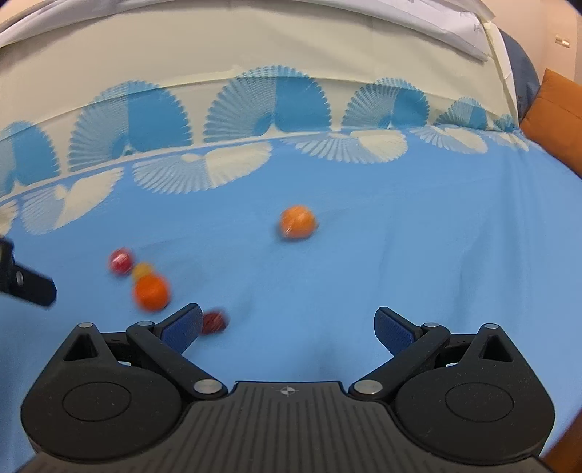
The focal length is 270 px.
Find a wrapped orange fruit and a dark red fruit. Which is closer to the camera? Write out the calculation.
Wrapped orange fruit: pixel (297, 222), depth ~ 29.8 cm
Dark red fruit: pixel (215, 322), depth ~ 21.6 cm
Depths: 21.6 < 29.8
Closer: dark red fruit
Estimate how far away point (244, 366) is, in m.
0.198
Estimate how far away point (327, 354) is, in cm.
20.5
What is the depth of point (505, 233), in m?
0.307
